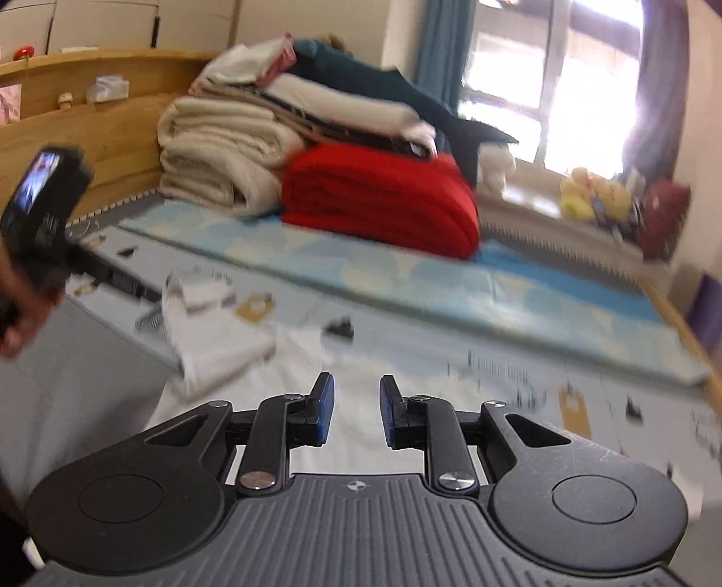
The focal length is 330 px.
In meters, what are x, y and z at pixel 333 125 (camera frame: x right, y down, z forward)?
(-0.071, -0.531, 0.918)

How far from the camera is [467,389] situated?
51.7 centimetres

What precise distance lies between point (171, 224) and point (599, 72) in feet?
8.174

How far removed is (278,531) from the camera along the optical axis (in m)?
0.045

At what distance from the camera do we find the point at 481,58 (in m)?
1.665

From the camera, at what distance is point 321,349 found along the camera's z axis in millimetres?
553

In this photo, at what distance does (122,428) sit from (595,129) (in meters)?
2.508

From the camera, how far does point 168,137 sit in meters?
1.045

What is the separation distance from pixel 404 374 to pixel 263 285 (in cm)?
35.6

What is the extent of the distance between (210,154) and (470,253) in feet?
2.812

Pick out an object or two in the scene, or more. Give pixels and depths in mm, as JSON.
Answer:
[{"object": "shirt", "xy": [224, 356], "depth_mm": 457}]

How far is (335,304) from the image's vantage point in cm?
68.6

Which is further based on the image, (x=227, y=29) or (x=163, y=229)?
(x=227, y=29)

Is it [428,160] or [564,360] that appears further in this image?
[428,160]

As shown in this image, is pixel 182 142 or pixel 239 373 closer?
pixel 239 373

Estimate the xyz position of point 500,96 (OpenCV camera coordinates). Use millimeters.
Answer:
(916, -1324, 1743)

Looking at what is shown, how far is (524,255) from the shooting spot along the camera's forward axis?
3.524 ft

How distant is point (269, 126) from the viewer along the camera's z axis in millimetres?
919
